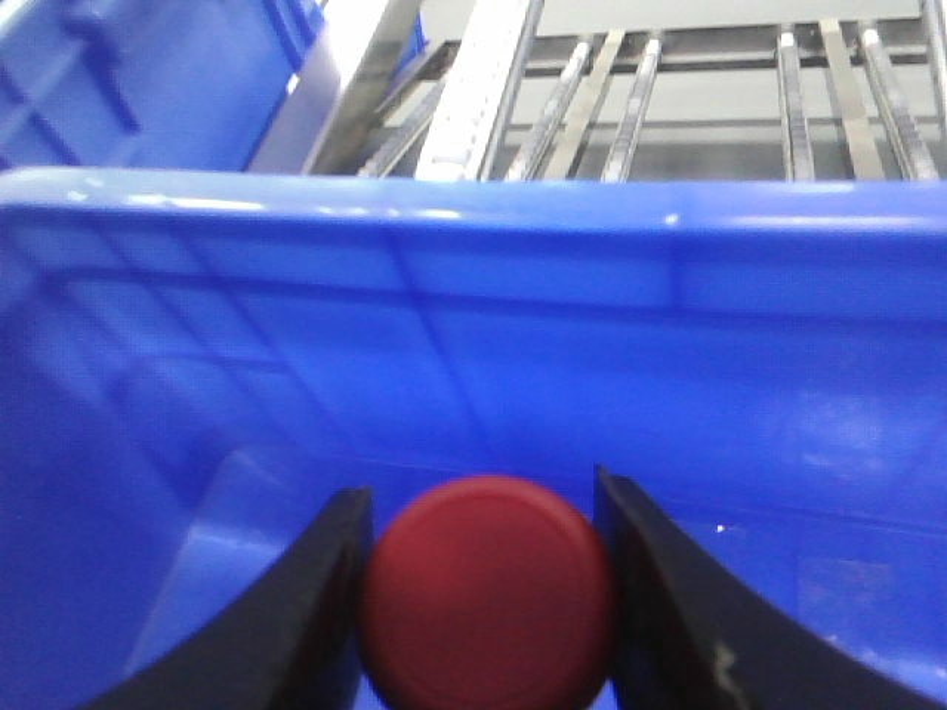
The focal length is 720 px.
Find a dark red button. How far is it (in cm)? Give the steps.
Pixel: (489, 610)
Opposite edges: (363, 593), (613, 593)
Span in the image = 613 - 363 = 250 px
Real span ~ 3.3 cm
Depth = focal length * real span / span in the image = 720 * 3.3 / 250 = 9.5 cm
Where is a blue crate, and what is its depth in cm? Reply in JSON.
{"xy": [231, 348], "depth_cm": 23.5}
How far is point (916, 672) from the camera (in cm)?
22.6
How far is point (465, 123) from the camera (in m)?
0.462
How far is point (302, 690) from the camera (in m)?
0.075
